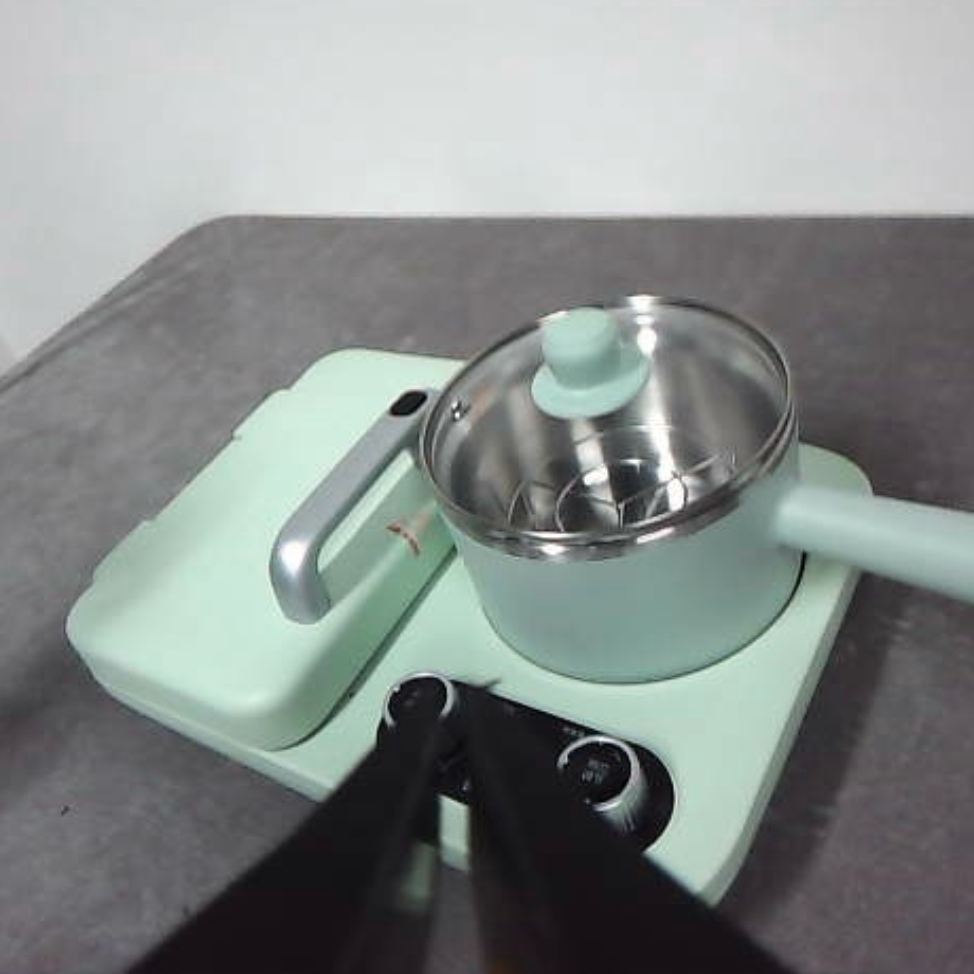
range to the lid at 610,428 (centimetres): 40.3
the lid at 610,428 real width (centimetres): 9.8
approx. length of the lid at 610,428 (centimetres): 15.0
